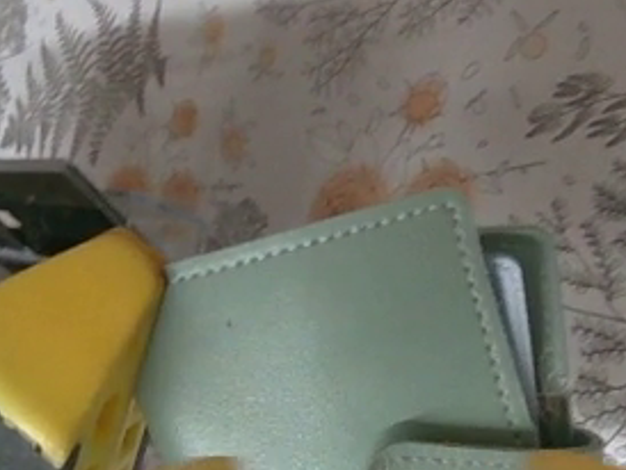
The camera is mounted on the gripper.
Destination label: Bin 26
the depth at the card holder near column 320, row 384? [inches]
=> about 6.5 inches
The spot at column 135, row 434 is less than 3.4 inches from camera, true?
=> no
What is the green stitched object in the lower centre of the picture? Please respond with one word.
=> Wallet
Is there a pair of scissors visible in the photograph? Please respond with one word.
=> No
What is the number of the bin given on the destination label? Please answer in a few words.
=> Bin 26
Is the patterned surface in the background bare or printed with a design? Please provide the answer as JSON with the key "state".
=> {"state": "printed"}
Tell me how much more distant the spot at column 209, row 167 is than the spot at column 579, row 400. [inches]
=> about 5.2 inches
